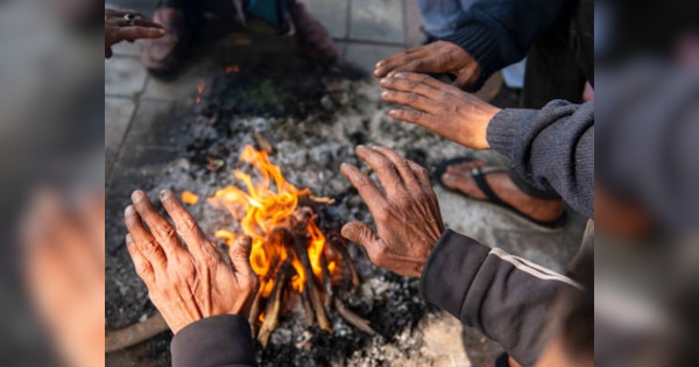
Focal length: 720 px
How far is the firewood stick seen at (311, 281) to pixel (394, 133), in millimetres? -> About 431 millimetres, straight-line.
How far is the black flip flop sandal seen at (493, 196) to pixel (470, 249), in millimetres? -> About 487 millimetres, straight-line.
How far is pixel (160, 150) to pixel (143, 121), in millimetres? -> About 86 millimetres, straight-line.
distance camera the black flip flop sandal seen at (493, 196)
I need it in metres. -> Approximately 1.355 metres.
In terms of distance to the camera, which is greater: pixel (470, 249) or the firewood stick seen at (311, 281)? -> The firewood stick seen at (311, 281) is further.
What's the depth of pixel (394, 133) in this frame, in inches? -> Pixel (394, 133) sits about 57.3 inches away.
